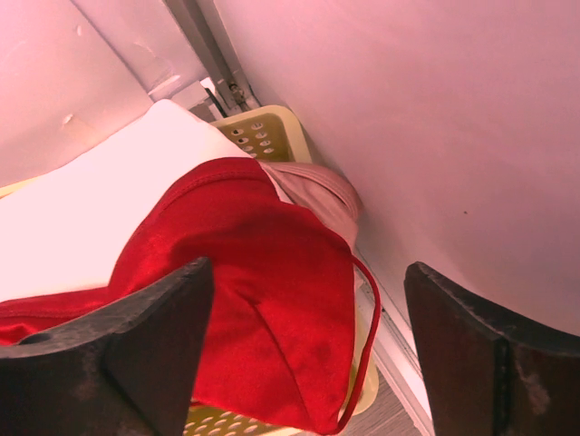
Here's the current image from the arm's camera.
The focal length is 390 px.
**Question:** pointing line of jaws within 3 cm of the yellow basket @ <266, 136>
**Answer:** No.

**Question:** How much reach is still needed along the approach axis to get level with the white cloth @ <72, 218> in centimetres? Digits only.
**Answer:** 7.1

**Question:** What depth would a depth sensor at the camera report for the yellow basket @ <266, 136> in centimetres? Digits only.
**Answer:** 29.9

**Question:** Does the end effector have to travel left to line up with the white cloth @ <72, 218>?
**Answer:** Yes.

